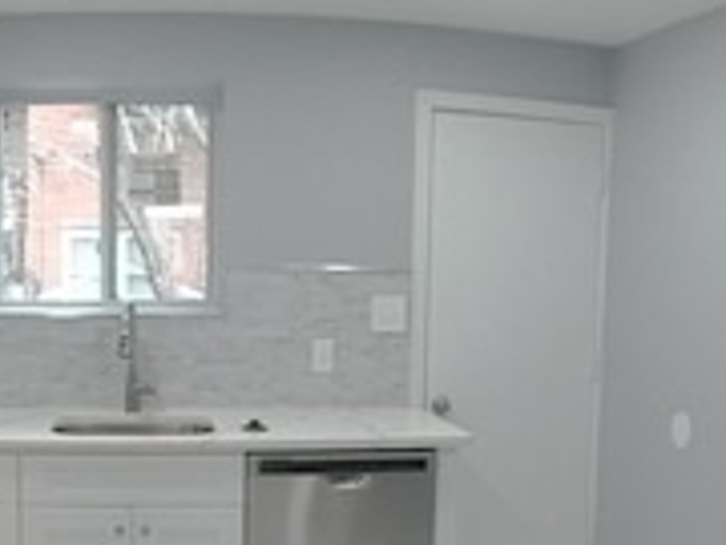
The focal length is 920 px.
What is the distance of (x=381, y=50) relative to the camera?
3.74 metres

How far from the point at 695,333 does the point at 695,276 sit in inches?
8.0

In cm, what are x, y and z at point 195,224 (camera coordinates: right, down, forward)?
(-71, -19, 367)

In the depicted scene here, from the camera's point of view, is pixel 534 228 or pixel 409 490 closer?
pixel 409 490

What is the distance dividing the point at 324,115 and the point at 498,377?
129 centimetres

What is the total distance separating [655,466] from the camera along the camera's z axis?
3828mm

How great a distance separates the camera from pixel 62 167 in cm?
358

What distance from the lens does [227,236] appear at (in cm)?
359

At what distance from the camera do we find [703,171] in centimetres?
368

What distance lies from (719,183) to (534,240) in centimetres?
72

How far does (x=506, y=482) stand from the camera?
3.99 meters

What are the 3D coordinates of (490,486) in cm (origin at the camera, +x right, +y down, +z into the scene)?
(47, 90, 396)

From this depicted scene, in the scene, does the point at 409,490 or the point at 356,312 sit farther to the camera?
the point at 356,312

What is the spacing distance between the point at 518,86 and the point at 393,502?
5.91ft

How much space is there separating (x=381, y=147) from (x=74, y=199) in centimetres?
123

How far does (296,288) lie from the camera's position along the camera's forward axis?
12.0 ft

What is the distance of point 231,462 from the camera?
9.70 feet

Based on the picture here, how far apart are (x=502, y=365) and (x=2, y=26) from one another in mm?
2399

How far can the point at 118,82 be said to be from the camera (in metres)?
3.48

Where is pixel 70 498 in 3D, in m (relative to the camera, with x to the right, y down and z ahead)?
(-0.97, 0.74, 2.82)
